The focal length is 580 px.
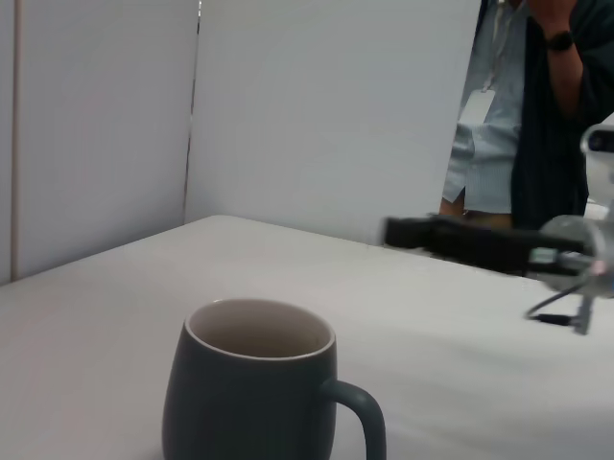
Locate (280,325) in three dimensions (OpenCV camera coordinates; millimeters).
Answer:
(-11, 53, 334)

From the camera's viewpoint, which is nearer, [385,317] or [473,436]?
[473,436]

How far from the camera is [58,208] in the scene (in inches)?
24.98

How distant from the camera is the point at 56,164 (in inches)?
24.28

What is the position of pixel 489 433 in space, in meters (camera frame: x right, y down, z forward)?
(0.129, 0.138, 0.404)

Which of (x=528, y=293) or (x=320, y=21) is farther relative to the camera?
(x=320, y=21)

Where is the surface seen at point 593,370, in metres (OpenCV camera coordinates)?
(0.263, 0.124, 0.531)

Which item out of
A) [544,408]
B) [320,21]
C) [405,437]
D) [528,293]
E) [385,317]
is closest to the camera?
[405,437]

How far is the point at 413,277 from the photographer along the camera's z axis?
74.1cm

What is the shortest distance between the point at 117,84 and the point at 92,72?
2.11 inches

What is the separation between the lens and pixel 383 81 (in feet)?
2.763

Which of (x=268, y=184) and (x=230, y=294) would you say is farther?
(x=268, y=184)

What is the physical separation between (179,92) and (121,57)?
164mm

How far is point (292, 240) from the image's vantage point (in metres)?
0.854

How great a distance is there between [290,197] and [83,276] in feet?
1.262

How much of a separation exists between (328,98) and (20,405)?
2.043 feet

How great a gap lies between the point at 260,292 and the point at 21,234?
0.244m

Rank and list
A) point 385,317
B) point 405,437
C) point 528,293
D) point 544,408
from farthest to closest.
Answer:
point 528,293 → point 385,317 → point 544,408 → point 405,437

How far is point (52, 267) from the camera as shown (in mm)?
642

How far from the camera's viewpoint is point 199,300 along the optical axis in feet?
1.892

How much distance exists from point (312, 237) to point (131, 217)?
0.263 meters

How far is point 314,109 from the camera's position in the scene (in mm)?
873

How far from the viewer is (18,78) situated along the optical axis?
544 millimetres
